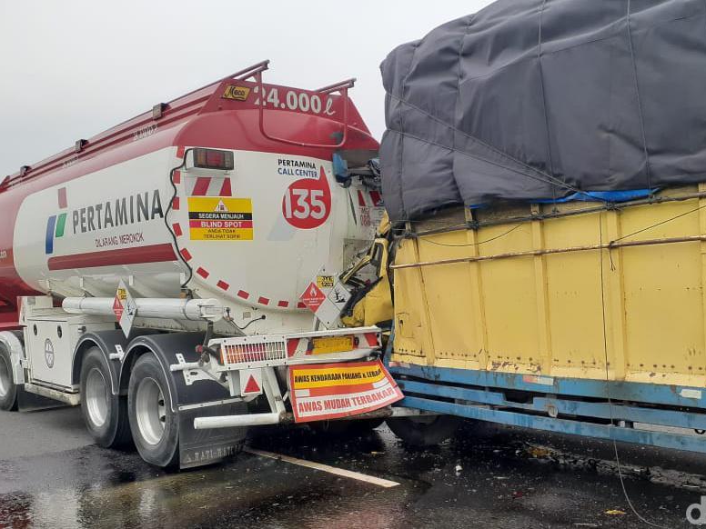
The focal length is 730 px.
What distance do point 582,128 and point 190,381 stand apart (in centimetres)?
367

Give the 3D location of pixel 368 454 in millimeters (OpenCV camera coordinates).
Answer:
(147, 1741, 6648)

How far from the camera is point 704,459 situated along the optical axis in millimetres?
5864

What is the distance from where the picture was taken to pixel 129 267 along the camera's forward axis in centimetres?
694

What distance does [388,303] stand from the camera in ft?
20.7

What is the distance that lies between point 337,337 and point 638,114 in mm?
3114

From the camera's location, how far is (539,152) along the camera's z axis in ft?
15.7

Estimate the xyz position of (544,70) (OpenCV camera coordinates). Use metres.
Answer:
(1.26, -1.28, 4.74)

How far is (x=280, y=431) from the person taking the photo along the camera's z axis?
307 inches

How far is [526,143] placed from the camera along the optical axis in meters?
4.89

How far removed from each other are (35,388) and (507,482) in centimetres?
649

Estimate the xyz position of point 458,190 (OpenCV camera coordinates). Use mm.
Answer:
(771, -544, 5311)

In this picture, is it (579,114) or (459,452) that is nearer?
(579,114)

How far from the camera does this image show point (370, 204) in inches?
275

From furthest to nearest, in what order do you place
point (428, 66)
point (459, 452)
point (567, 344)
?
point (459, 452) → point (428, 66) → point (567, 344)

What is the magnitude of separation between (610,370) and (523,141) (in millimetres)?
1619

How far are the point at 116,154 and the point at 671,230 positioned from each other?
5.22 metres

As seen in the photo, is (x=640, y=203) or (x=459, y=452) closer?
(x=640, y=203)

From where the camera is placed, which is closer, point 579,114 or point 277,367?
point 579,114

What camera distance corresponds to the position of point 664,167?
13.6 feet

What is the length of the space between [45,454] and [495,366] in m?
4.89

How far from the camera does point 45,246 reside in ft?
28.2

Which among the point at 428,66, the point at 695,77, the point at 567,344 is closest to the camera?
the point at 695,77
